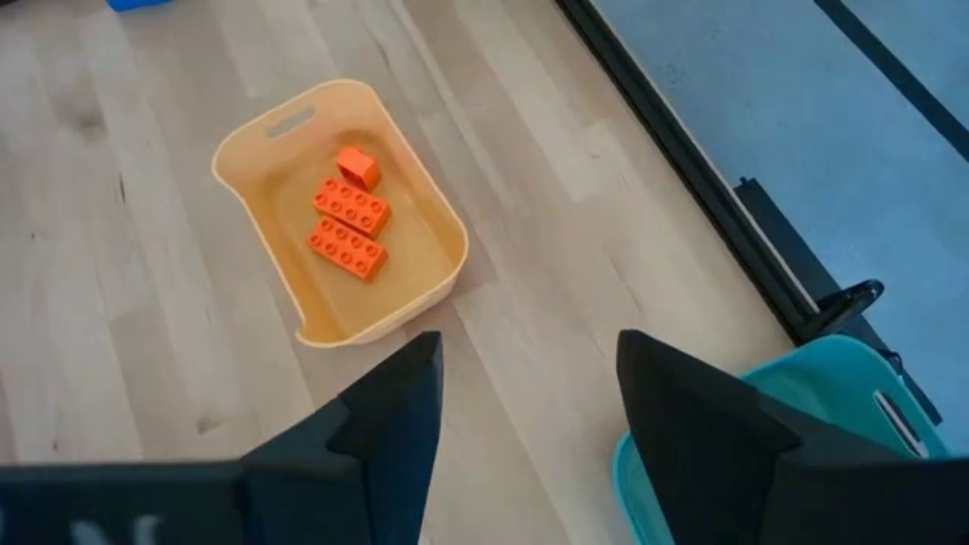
Input: How far apart sideways are the gripper tips and the orange block at (355, 252), and in what direction? A rough figure will do. Say it as you would aloud.
Output: Twelve centimetres to the left.
Input: How far ahead of the fingertips is the orange block at (355, 252), measured along the gripper's pointing direction? A rough figure will do. Say it as you would aloud.
Output: Thirty-one centimetres.
